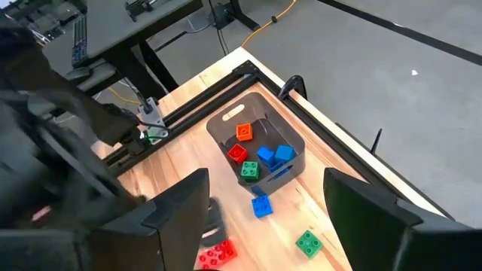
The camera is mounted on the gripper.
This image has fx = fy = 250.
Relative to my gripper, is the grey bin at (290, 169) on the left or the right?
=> right
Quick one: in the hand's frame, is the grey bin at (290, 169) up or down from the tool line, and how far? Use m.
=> 0.164 down
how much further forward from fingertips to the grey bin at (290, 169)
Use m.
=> 0.310
